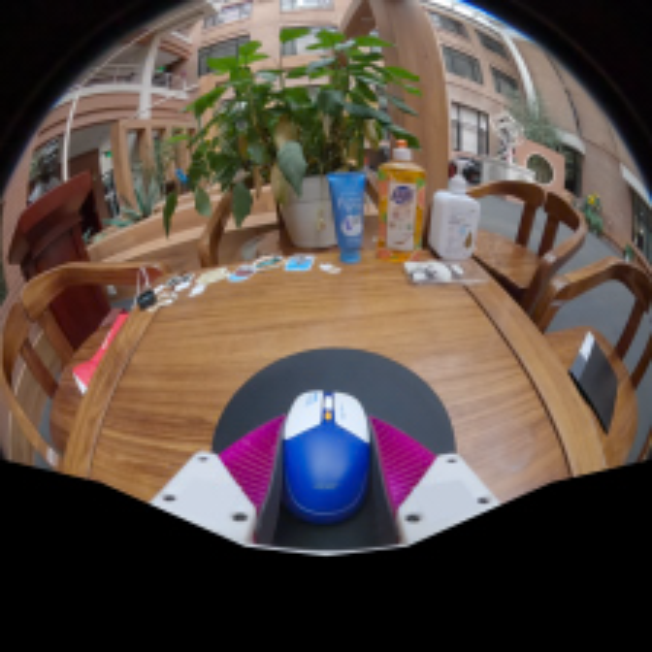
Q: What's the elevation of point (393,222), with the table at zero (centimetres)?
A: 7.4
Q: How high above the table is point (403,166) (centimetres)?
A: 17.3
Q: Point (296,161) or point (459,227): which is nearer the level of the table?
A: point (459,227)
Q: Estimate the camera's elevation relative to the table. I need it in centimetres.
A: 20.5
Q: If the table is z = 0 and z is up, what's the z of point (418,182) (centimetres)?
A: 14.9
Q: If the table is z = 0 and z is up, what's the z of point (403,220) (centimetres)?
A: 8.0
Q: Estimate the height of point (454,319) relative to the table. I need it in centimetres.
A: 0.0
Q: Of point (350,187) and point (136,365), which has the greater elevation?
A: point (350,187)
